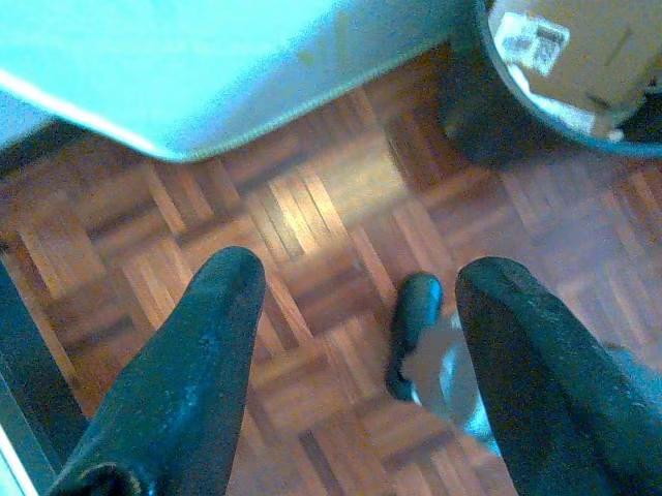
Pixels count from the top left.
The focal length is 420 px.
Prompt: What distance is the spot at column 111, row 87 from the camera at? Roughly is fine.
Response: ~35 centimeters

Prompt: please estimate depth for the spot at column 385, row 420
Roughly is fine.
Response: ~66 centimeters

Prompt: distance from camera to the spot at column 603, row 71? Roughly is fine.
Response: ~46 centimeters

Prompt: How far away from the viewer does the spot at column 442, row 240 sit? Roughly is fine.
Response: ~65 centimeters

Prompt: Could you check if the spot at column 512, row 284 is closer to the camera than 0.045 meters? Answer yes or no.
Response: no

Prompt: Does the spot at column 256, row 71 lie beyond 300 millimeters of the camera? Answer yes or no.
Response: yes

